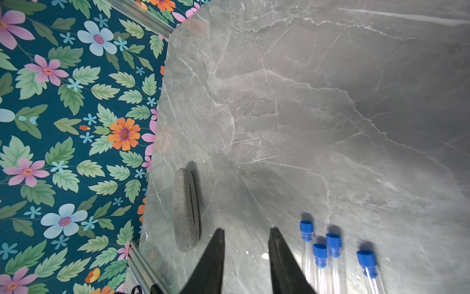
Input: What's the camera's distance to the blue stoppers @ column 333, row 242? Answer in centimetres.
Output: Somewhere near 18.6 centimetres.
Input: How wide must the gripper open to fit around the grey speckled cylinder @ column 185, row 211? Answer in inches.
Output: 2.1 inches wide.
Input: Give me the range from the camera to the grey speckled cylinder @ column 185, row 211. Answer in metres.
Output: 0.340 metres.
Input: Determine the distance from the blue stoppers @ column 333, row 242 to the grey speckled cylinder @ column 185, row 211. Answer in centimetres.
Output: ~27.0 centimetres
